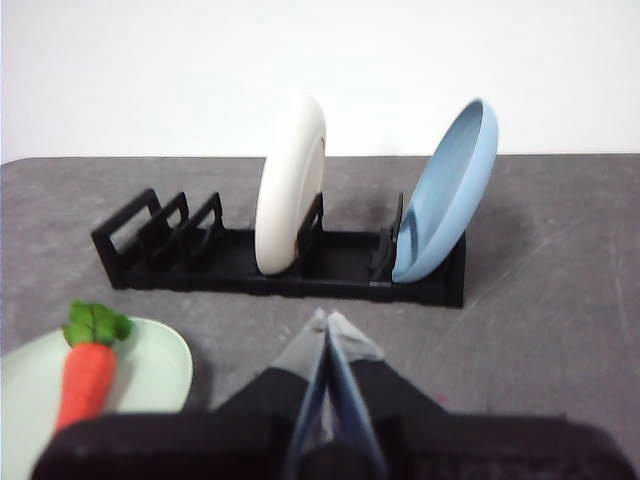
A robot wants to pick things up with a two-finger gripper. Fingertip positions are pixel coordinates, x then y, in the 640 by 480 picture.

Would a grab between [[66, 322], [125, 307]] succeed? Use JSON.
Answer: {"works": false, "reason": "slips"}

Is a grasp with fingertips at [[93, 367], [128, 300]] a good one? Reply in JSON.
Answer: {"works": false, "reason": "slips"}

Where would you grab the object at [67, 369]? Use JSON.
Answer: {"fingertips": [[52, 414], [131, 374]]}

